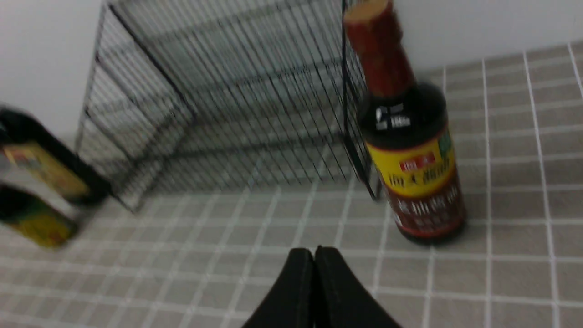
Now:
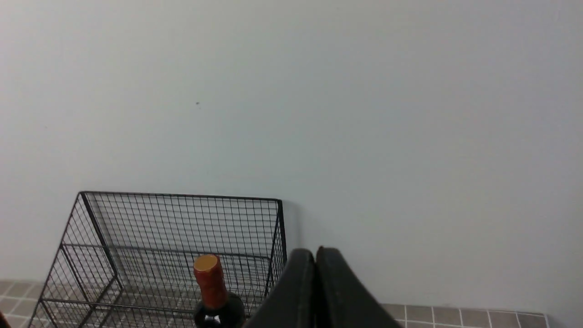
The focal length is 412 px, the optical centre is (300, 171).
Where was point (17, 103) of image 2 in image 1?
out of view
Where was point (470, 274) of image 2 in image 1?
out of view
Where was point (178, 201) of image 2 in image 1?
out of view
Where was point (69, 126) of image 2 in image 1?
out of view
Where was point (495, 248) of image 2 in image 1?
out of view
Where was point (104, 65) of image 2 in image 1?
out of view
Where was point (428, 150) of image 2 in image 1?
out of view
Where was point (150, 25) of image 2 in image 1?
out of view
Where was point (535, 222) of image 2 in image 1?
out of view
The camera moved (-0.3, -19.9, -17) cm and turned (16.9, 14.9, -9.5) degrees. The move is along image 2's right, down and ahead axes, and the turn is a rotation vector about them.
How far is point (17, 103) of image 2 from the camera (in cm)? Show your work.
In image 1: out of view, so can't triangulate
Depth: about 65.1 cm
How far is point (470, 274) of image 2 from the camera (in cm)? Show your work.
In image 1: out of view, so can't triangulate
Depth: about 70.3 cm
